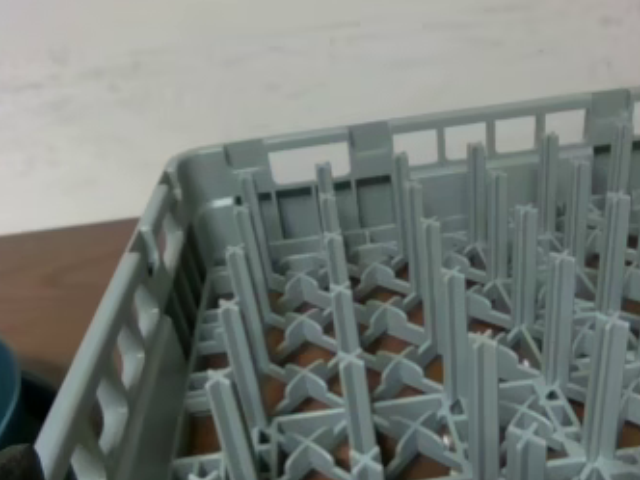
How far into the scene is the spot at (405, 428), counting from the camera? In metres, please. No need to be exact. 0.31
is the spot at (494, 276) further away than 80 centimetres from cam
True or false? false
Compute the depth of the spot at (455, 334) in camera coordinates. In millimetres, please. 314
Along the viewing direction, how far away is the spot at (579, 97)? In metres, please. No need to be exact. 0.46
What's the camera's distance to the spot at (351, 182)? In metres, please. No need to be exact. 0.48
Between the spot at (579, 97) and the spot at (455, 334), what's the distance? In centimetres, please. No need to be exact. 24
